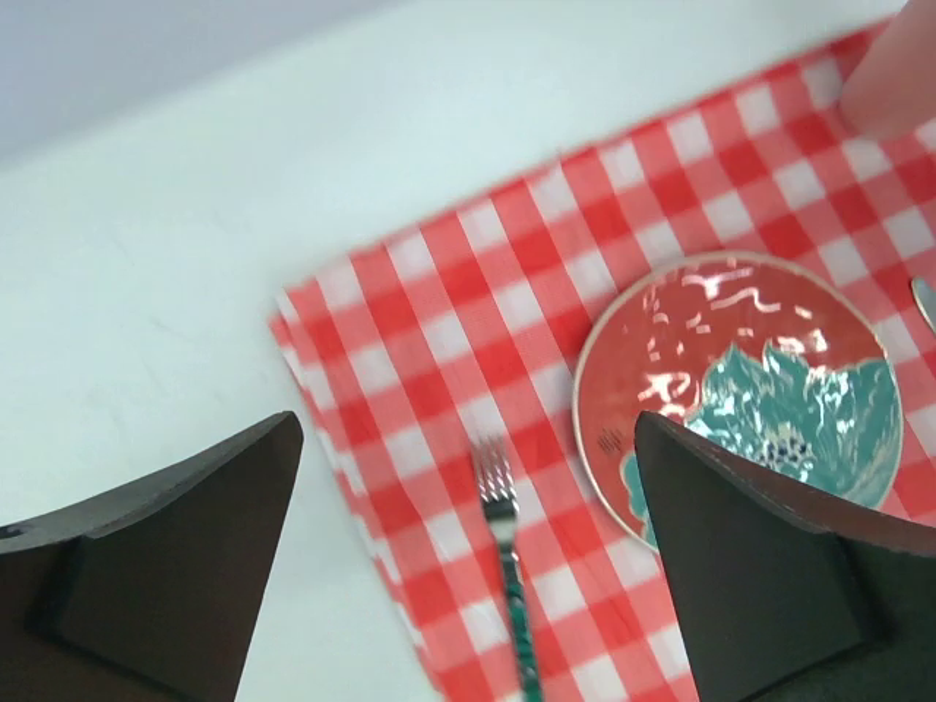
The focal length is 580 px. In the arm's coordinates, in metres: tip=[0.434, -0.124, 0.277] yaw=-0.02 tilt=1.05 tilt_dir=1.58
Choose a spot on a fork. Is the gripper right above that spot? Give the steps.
Fork: at (489, 457)
Going straight down, the gripper lands at: (490, 444)
Error right in the image ≈ -0.001 m
Error up in the image ≈ -0.009 m
Image right, in the arm's axes = (cos(yaw), sin(yaw)) = (cos(-0.02), sin(-0.02)) = (1.000, -0.020)
Image up, in the arm's axes = (-sin(yaw), cos(yaw)) = (0.020, 1.000)
Move = error right × image right + error up × image up = -0.001 × (1.000, -0.020) + (-0.009) × (0.020, 1.000) = (-0.001, -0.009) m
Target = tip + move = (0.434, -0.124) + (-0.001, -0.009) = (0.433, -0.133) m
Distance to move = √((-0.001)² + (-0.009)²) = 0.009 m
Lined up (within 0.02 m)? 0.009 < 0.02, so yes
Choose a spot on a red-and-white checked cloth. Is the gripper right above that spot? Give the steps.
Red-and-white checked cloth: at (440, 337)
Going straight down, the gripper lands at: (490, 444)
Error right in the image ≈ -0.036 m
Error up in the image ≈ 0.077 m
Image right, in the arm's axes = (cos(yaw), sin(yaw)) = (cos(-0.02), sin(-0.02)) = (1.000, -0.020)
Image up, in the arm's axes = (-sin(yaw), cos(yaw)) = (0.020, 1.000)
Move = error right × image right + error up × image up = -0.036 × (1.000, -0.020) + 0.077 × (0.020, 1.000) = (-0.034, 0.078) m
Target = tip + move = (0.434, -0.124) + (-0.034, 0.078) = (0.400, -0.046) m
Distance to move = √((-0.034)² + 0.078²) = 0.085 m
Lined up (within 0.02 m)? 0.085 ≥ 0.02, so no
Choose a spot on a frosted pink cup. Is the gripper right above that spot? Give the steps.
Frosted pink cup: at (888, 95)
Going straight down, the gripper lands at: (490, 444)
Error right in the image ≈ 0.275 m
Error up in the image ≈ 0.233 m
Image right, in the arm's axes = (cos(yaw), sin(yaw)) = (cos(-0.02), sin(-0.02)) = (1.000, -0.020)
Image up, in the arm's axes = (-sin(yaw), cos(yaw)) = (0.020, 1.000)
Move = error right × image right + error up × image up = 0.275 × (1.000, -0.020) + 0.233 × (0.020, 1.000) = (0.280, 0.228) m
Target = tip + move = (0.434, -0.124) + (0.280, 0.228) = (0.714, 0.104) m
Distance to move = √(0.280² + 0.228²) = 0.361 m
Lined up (within 0.02 m)? 0.361 ≥ 0.02, so no
